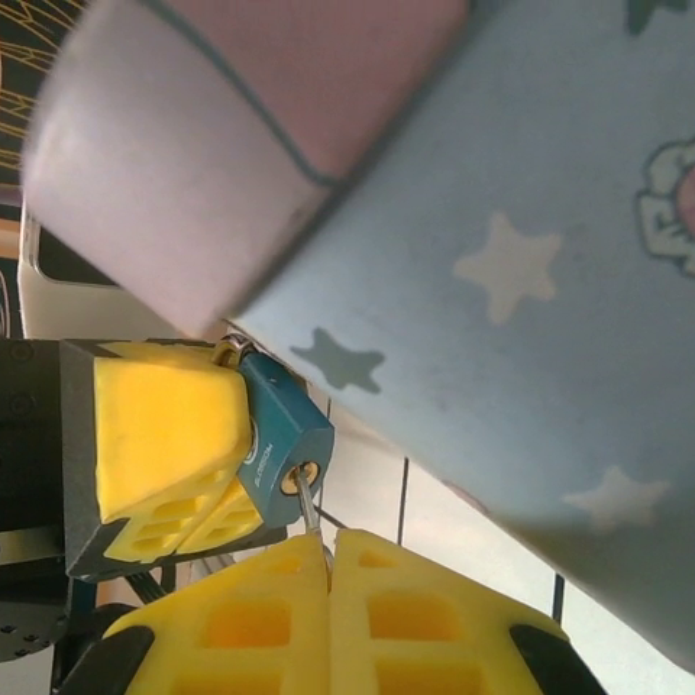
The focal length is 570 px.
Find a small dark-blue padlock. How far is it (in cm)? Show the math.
Pixel: (293, 435)
Endpoints: (254, 440), (334, 441)
Size in the image = sqrt((334 - 254)^2 + (441 - 440)^2) = 80 px
Physical size ≈ 1.5 cm
Depth = focal length * physical size / size in the image = 570 * 1.5 / 80 = 10.7 cm
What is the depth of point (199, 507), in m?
0.12
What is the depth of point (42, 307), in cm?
17.8
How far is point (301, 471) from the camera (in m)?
0.11
